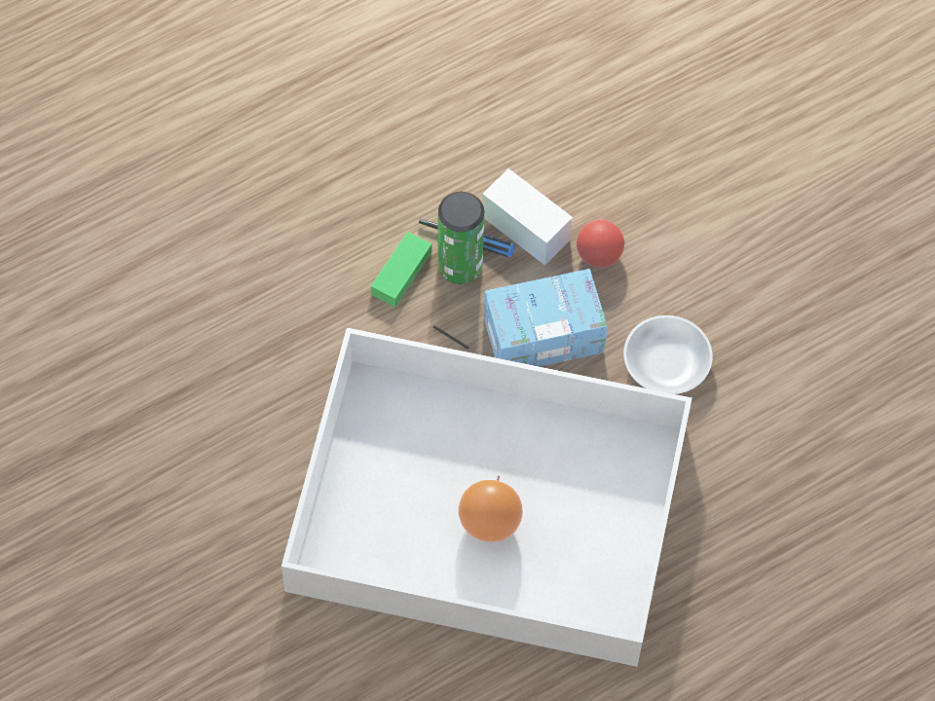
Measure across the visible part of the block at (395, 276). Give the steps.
Real size ≈ 9.1 cm
Edges: (381, 299), (421, 238)
Size in pixels = √((421 - 381)² + (299 - 238)²) = 73 px
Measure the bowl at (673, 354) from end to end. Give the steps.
Real size ≈ 10.2 cm
Edges: (625, 345), (711, 362)
Size in pixels = √((711 - 625)² + (362 - 345)²) = 88 px
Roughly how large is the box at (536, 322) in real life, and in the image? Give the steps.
Real size ≈ 13.3 cm
Edges: (488, 333), (601, 309)
Size in pixels = √((601 - 488)² + (333 - 309)²) = 116 px
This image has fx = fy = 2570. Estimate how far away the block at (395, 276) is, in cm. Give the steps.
Distance = focal length × real size / size in pixels = 2570 × 9.1 / 73 = 320.4 cm
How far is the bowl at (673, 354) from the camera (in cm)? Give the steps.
Distance = focal length × real size / size in pixels = 2570 × 10.2 / 88 = 297.9 cm
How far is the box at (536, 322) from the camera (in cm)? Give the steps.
Distance = focal length × real size / size in pixels = 2570 × 13.3 / 116 = 294.7 cm
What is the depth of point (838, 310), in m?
3.03
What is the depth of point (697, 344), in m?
2.99
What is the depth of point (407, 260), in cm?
302.9
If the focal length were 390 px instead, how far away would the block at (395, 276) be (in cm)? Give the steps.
Distance = focal length × real size / size in pixels = 390 × 9.1 / 73 = 48.6 cm
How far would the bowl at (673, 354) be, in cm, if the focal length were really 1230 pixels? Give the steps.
Distance = focal length × real size / size in pixels = 1230 × 10.2 / 88 = 142.6 cm
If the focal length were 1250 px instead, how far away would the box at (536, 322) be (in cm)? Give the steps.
Distance = focal length × real size / size in pixels = 1250 × 13.3 / 116 = 143.3 cm
